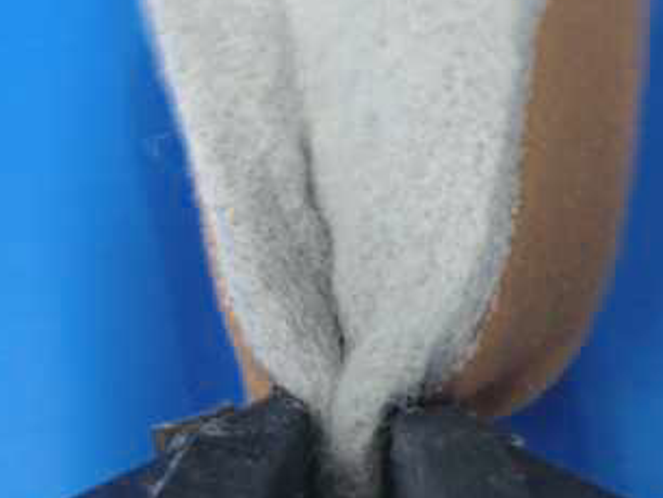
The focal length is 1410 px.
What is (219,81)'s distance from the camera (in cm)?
16.1

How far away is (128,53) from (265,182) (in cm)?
4.6

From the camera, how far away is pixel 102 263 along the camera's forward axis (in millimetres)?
189

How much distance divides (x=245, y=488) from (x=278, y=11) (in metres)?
0.070

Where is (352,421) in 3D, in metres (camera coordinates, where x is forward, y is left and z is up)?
(0.145, -0.002, -0.018)

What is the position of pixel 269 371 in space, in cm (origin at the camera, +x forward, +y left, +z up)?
(15.3, 0.7, -1.3)

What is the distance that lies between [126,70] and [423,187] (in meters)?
0.057

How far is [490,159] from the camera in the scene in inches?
6.18

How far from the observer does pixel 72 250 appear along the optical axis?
0.189 meters

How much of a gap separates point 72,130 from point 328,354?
5.9cm

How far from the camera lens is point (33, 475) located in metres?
0.183

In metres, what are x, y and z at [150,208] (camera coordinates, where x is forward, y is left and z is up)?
(0.190, 0.024, 0.005)

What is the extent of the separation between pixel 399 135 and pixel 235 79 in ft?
0.065

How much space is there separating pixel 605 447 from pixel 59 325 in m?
0.074

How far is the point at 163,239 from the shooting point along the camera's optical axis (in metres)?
0.189

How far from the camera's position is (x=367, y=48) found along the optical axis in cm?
15.9

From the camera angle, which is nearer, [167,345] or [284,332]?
[284,332]

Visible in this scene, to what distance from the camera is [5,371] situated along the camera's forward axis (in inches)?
7.31

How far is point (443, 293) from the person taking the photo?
0.153 meters
